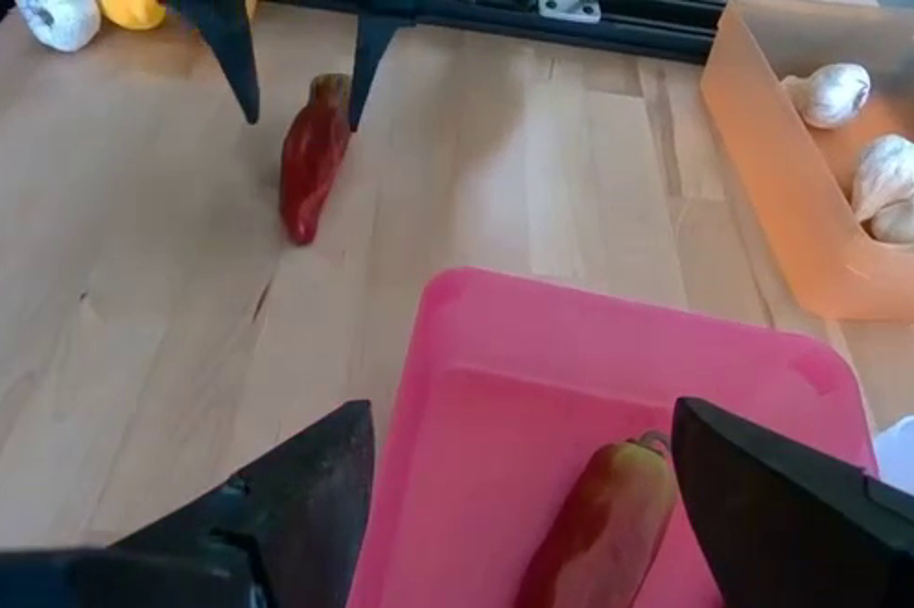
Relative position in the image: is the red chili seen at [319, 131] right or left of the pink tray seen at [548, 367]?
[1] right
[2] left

2

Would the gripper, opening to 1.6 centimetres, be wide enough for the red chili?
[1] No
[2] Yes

1

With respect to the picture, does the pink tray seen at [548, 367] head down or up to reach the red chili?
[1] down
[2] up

2

